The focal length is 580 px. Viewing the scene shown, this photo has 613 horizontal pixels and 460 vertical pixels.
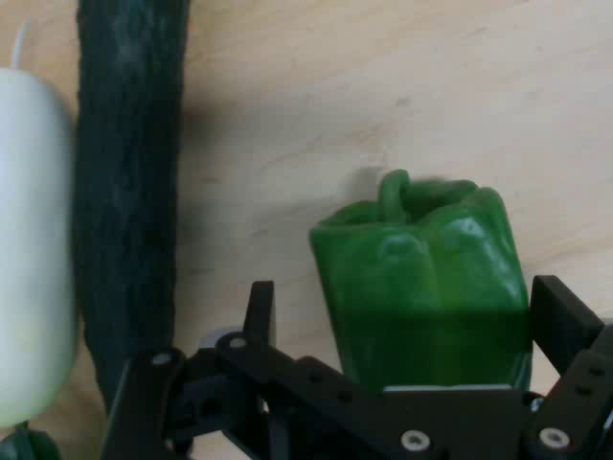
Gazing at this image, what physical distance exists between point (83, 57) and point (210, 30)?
5.1 cm

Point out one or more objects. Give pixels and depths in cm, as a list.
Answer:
- glossy green bell pepper (421,287): 16.5 cm
- light wooden cutting board (383,86): 22.4 cm
- long dark green cucumber (129,192): 20.6 cm

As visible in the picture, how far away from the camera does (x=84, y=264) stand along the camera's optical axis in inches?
8.35

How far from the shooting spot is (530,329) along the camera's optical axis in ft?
0.58

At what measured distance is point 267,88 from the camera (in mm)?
229

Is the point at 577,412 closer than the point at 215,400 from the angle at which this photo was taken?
Yes

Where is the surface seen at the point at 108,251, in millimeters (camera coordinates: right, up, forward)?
(-71, -8, 207)

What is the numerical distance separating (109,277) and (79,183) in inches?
1.39

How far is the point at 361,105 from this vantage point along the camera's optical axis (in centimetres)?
22.5

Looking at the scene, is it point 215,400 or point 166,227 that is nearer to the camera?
point 215,400

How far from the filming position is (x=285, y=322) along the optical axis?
0.24m

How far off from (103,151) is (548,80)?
163 mm

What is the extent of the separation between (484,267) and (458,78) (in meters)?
0.09

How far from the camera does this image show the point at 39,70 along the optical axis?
0.24 metres

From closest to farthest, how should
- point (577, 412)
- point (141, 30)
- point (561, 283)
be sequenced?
point (577, 412) < point (561, 283) < point (141, 30)

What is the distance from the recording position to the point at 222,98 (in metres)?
0.23

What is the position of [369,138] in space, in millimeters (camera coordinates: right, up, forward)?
(24, 35, 226)

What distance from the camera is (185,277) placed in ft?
0.79
